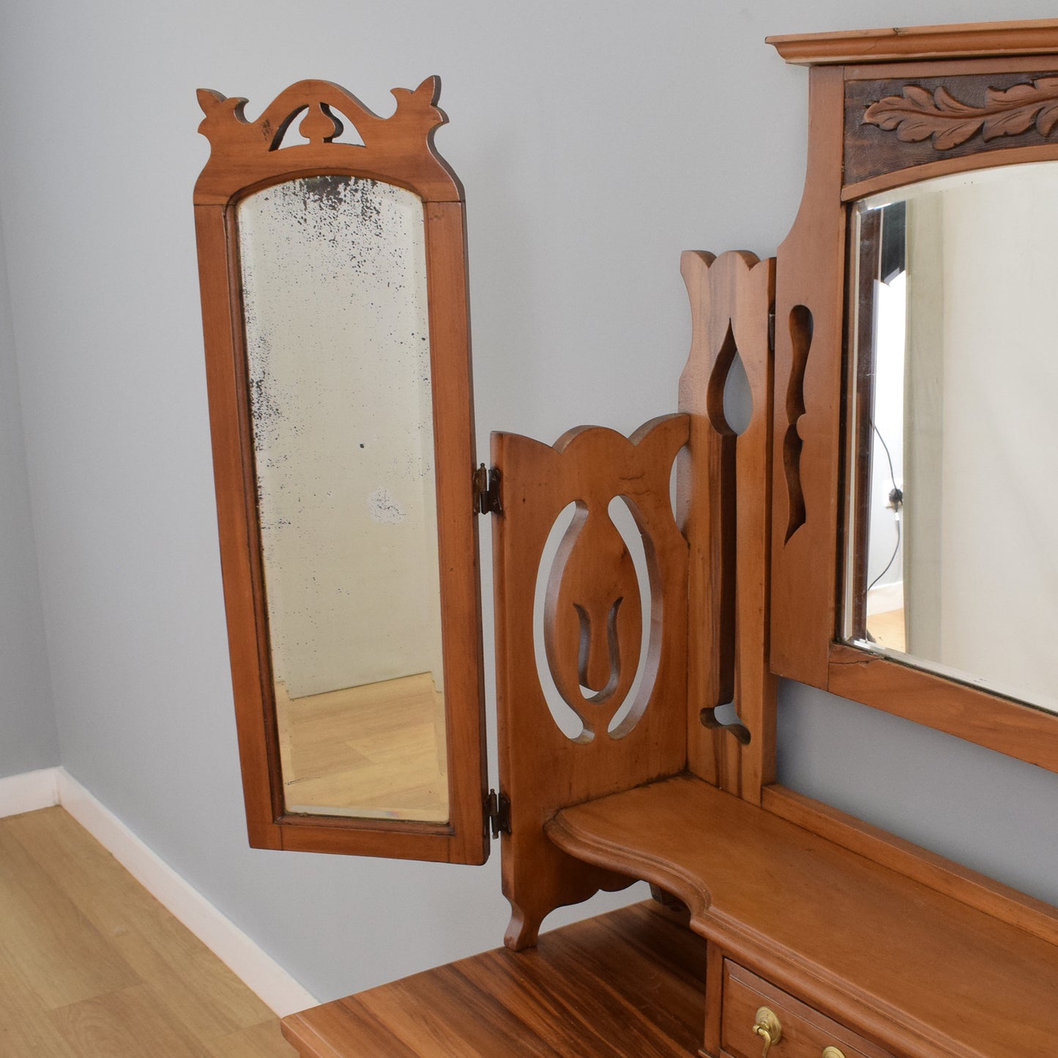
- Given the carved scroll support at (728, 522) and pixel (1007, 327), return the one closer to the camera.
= pixel (1007, 327)
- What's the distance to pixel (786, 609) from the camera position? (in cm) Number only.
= 158
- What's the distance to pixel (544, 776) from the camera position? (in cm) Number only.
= 162
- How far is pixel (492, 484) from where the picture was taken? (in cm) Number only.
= 157
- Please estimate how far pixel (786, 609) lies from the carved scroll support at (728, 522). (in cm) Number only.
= 10
